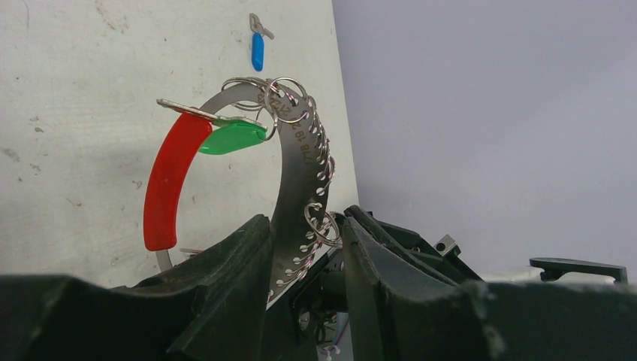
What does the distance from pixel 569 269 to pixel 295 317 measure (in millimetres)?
375

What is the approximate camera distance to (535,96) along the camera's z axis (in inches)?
23.44

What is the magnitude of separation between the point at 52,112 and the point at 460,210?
2.256 feet

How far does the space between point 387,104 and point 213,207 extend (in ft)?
1.663

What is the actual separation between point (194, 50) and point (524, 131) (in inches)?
23.51

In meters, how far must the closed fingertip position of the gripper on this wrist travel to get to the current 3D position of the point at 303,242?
0.025

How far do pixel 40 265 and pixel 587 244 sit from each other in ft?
2.608

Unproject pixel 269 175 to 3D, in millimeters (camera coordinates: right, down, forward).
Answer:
(-60, -11, 414)

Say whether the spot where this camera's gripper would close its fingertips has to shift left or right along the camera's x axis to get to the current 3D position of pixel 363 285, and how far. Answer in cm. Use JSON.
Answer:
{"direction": "right", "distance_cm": 1.7}

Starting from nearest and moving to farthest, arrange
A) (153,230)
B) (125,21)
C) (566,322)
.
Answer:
(566,322)
(153,230)
(125,21)

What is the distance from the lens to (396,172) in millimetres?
731

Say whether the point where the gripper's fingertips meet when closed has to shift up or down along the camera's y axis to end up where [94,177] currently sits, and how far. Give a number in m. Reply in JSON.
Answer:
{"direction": "up", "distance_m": 0.022}

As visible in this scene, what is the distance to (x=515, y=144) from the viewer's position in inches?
24.55

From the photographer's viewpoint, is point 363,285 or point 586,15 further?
point 586,15

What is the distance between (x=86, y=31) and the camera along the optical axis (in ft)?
0.727

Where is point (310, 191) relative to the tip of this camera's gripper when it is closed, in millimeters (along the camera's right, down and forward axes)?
(2, -13, 16)

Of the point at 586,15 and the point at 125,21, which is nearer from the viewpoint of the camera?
the point at 125,21

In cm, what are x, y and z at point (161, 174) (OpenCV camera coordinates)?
(-8.0, -0.5, 16.7)

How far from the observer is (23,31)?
0.190 metres

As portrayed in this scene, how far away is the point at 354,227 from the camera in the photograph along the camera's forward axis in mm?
124

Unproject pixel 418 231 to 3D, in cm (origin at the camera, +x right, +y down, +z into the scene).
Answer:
(23.0, 10.6, 73.8)

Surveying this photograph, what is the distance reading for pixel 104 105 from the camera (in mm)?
229

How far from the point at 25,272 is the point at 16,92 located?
0.103 metres

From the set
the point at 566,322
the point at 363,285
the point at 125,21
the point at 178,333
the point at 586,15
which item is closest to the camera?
the point at 566,322

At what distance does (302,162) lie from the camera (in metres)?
0.163

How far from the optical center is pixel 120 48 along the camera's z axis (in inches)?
9.57

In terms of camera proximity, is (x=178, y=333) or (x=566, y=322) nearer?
(x=566, y=322)
